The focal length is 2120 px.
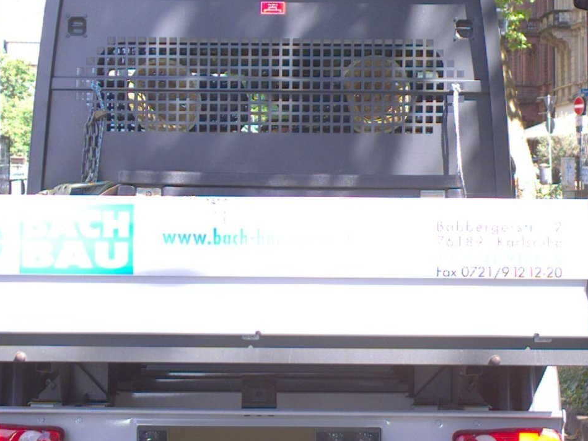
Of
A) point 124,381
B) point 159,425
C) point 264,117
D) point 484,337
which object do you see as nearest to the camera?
point 484,337

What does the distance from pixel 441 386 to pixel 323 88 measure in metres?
2.04

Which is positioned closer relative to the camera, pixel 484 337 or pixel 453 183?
pixel 484 337

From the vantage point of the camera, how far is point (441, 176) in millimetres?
8644

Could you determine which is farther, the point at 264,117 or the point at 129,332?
the point at 264,117

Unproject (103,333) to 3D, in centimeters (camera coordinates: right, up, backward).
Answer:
(-56, -33, -624)

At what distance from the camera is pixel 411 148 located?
8630 mm

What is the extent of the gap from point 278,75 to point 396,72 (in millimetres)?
488

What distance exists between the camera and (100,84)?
341 inches

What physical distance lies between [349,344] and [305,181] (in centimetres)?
244

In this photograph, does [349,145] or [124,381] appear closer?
[124,381]

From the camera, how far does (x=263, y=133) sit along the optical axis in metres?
8.65

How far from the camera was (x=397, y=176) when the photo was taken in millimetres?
8624

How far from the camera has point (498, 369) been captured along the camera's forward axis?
6258 mm

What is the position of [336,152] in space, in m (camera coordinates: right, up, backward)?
(0.17, 0.28, -8.65)

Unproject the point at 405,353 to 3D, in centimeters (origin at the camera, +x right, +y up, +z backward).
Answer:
(33, -39, -627)

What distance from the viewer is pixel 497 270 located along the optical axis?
6220mm

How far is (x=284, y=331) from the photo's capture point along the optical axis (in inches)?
245

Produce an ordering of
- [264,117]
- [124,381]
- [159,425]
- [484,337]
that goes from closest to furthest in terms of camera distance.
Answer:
[484,337] < [159,425] < [124,381] < [264,117]

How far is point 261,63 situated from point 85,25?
2.42 ft

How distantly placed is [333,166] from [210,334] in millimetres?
2507

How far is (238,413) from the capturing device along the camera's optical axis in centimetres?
735

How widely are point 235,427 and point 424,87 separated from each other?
8.05 ft
